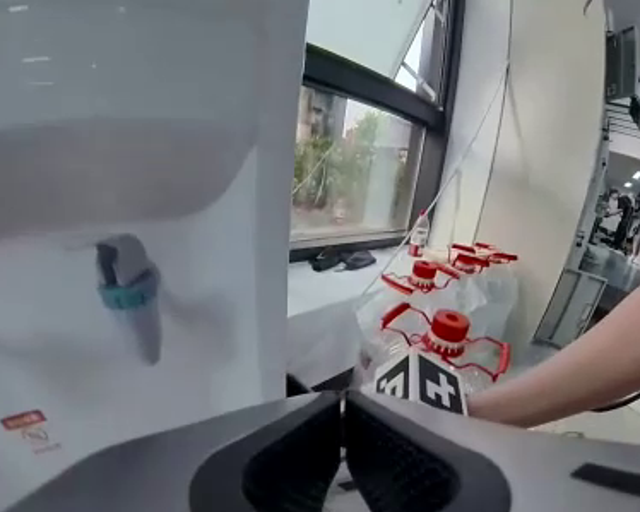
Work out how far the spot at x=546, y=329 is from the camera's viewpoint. I'd say 94 cm.
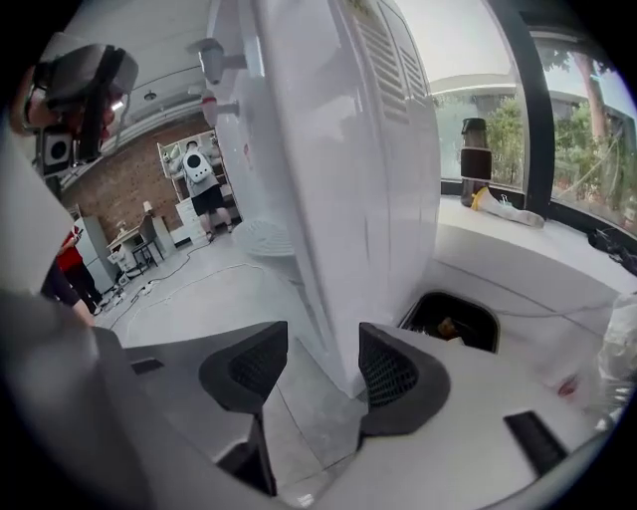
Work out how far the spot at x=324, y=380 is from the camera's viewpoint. I'd say 35 cm.
